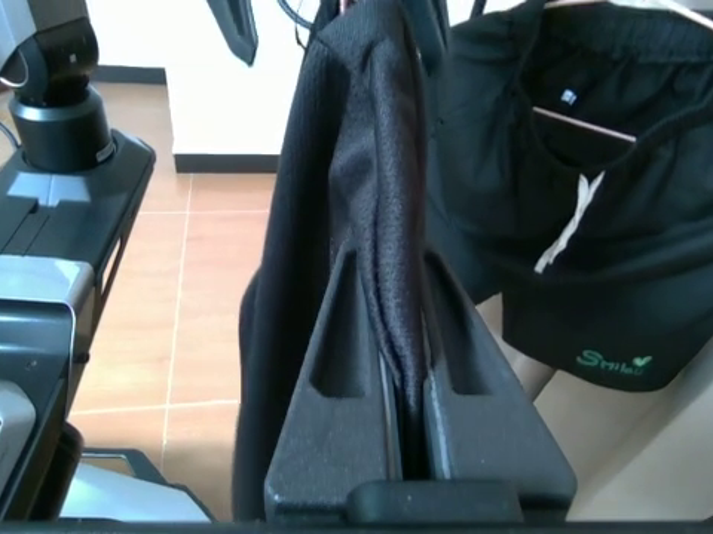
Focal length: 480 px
farther one between the spot at (187,494) and the spot at (652,64) ... the spot at (187,494)
the spot at (152,313) depth estimate ... 130.9 centimeters
lens-to-spot at (118,181) distance ... 50.8 centimeters
the spot at (171,370) or the spot at (180,104) in front ... the spot at (171,370)
the spot at (180,104) to the spot at (30,453) dist ... 158.2 centimeters
the spot at (152,313)–the spot at (187,494) distance ... 60.9 centimeters
distance from camera to the spot at (30,453) ... 33.7 centimeters
